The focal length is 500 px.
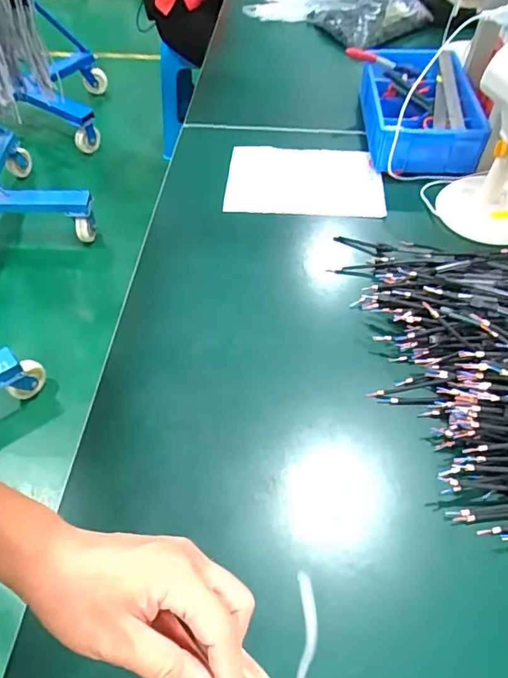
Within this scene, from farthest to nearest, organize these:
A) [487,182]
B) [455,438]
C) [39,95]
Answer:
[39,95] > [487,182] > [455,438]

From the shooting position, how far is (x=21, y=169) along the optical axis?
2.098 metres

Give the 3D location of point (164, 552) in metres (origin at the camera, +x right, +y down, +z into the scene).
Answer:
(-0.053, 0.126, 0.288)

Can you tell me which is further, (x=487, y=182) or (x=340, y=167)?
(x=340, y=167)

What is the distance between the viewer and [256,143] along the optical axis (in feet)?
3.500

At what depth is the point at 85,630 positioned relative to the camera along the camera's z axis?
26.5 cm

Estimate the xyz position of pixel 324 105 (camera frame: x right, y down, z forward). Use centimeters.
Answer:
(15.2, -50.2, 109.9)

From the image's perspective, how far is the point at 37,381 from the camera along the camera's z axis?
147.8 centimetres

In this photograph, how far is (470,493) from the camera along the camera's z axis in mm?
574

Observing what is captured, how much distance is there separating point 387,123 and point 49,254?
1420 millimetres

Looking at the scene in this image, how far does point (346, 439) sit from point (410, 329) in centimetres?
18.3

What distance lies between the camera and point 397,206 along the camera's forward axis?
91.4 cm

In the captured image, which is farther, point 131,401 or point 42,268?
point 42,268

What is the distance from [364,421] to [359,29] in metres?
1.055

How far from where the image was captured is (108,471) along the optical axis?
0.627 meters

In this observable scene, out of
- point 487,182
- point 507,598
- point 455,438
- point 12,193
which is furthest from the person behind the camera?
point 12,193

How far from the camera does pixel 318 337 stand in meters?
0.747

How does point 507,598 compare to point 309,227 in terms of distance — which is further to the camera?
point 309,227

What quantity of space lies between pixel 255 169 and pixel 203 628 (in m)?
0.940

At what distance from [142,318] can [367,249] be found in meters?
0.385

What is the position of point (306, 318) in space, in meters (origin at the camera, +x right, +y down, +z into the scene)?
(0.081, -0.030, 0.768)

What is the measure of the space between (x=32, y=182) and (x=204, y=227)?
164.7 cm

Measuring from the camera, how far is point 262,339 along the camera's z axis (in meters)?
0.750
